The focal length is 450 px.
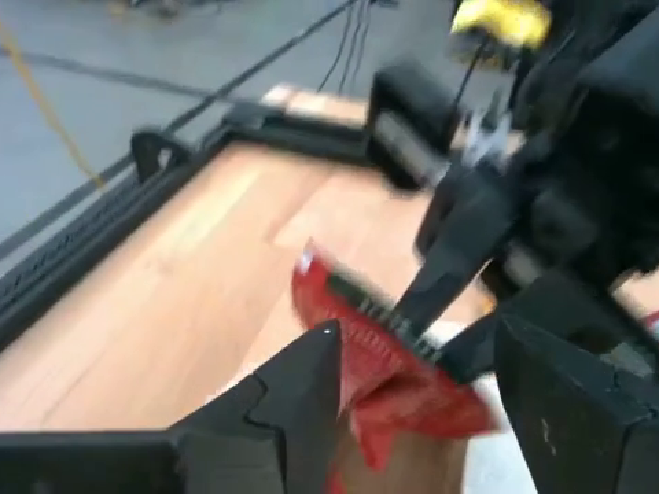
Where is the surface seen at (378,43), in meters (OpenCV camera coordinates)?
(0.355, -1.465, 3.181)

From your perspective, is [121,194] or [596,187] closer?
[596,187]

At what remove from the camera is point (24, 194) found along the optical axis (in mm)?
1838

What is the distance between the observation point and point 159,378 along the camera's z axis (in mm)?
309

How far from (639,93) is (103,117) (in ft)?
8.467

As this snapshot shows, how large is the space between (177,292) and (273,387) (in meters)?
0.315

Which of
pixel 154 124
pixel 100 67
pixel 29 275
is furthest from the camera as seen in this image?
pixel 100 67

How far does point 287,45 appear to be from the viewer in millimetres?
3171

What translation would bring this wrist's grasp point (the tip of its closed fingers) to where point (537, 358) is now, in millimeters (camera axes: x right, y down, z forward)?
(17, 0, -30)

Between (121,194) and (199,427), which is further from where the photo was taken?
(121,194)

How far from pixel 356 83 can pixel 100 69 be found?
1507 millimetres

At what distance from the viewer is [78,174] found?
76.55 inches

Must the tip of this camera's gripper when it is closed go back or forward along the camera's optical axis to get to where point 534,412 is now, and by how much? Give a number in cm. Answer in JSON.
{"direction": "back", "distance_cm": 2.7}

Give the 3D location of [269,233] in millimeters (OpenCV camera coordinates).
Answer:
(-54, -12, 423)

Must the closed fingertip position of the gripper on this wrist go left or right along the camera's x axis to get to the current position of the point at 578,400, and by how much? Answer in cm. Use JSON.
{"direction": "right", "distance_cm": 1.8}

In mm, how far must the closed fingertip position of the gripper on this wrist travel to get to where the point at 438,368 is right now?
34

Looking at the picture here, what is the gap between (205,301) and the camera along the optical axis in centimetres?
35.9

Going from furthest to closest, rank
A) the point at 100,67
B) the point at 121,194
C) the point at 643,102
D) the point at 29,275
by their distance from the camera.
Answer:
the point at 100,67 > the point at 121,194 > the point at 29,275 > the point at 643,102

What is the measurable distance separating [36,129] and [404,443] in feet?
8.150

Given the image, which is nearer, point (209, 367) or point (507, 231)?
point (507, 231)

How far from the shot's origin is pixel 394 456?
0.269m

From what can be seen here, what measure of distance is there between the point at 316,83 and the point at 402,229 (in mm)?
2461

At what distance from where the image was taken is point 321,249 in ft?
1.339

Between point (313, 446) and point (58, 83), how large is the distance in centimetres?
305.1

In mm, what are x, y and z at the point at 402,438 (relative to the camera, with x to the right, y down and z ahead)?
(47, 122, 277)

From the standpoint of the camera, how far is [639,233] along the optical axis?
0.130 metres

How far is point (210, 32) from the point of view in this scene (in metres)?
3.318
